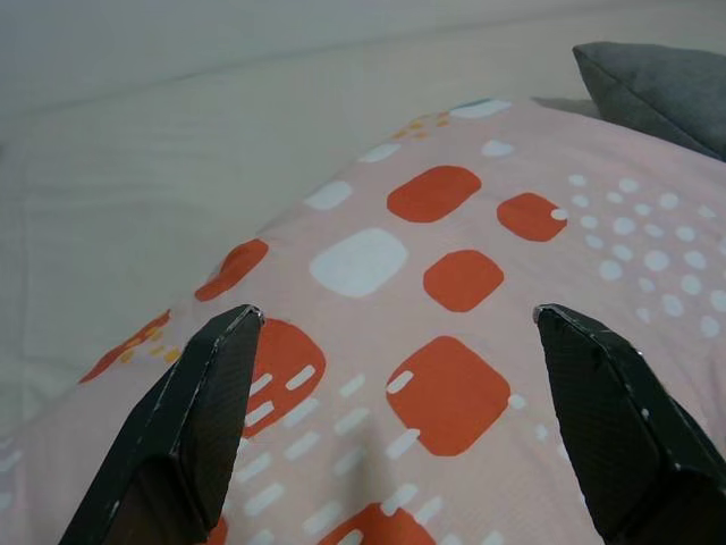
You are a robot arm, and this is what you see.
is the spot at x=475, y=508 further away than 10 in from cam No
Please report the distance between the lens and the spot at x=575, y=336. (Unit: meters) 0.09 m
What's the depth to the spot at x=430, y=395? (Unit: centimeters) 23 cm
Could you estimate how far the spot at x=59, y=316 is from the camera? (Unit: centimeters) 47 cm
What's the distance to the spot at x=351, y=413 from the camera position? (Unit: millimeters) 223 mm
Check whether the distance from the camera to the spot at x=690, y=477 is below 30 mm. No
